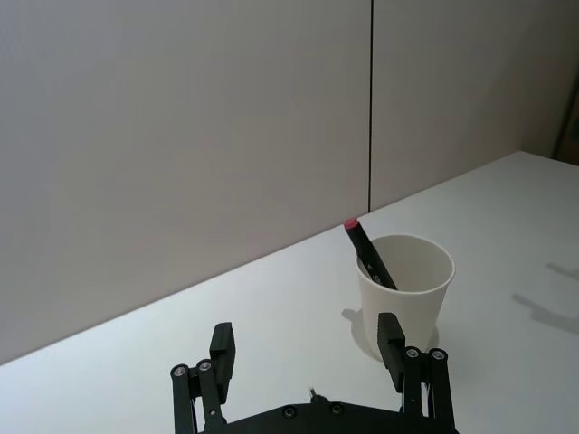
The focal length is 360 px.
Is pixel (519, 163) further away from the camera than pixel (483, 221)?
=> yes
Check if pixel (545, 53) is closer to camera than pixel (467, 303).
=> no
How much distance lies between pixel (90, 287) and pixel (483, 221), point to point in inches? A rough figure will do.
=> about 22 in
